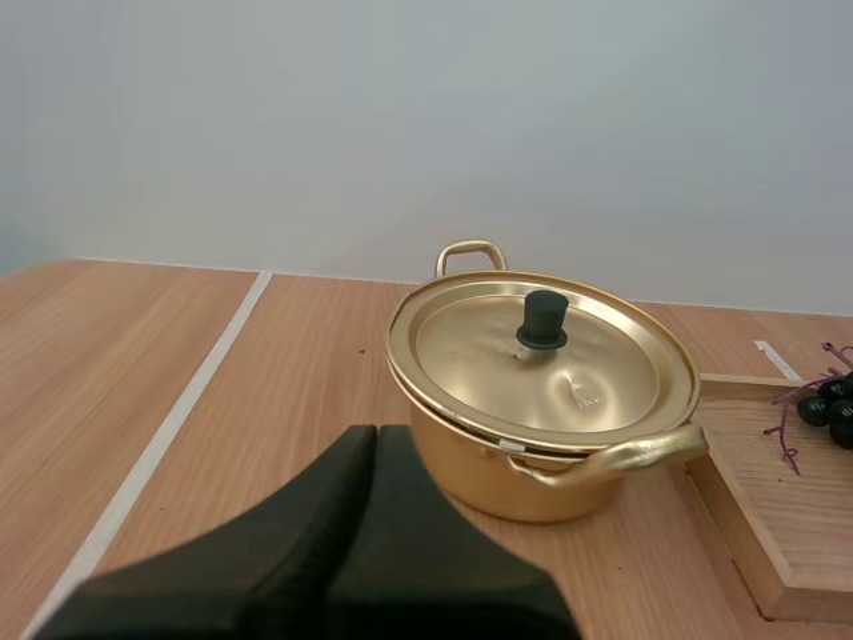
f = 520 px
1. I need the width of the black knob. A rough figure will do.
2 centimetres
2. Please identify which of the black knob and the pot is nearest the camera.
the pot
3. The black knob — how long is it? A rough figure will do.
3 centimetres
